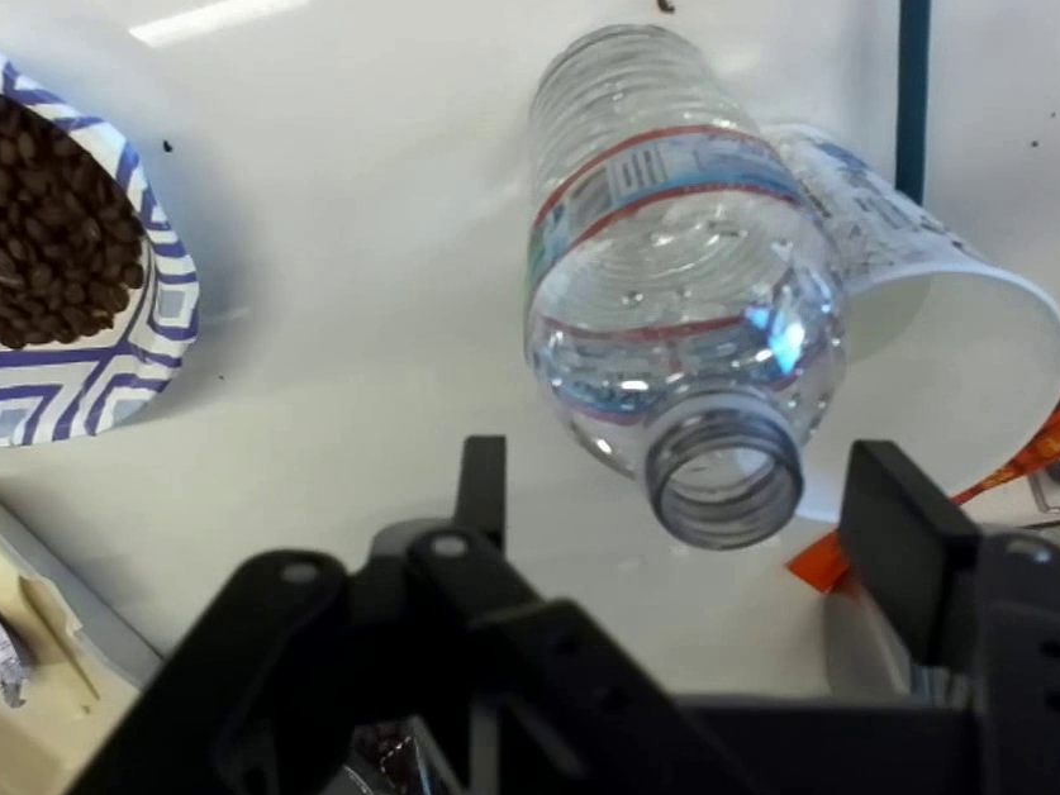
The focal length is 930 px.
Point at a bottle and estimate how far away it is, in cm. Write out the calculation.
Location: (684, 339)
Opposite edges: (527, 287), (839, 287)
Apparent span = 839 - 527 = 312 px
Physical span ≈ 6.1 cm
Depth = focal length * physical span / apparent span = 930 * 6.1 / 312 = 18.2 cm
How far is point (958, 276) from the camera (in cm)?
24.0
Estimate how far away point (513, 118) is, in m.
0.32
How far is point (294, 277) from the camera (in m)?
0.35
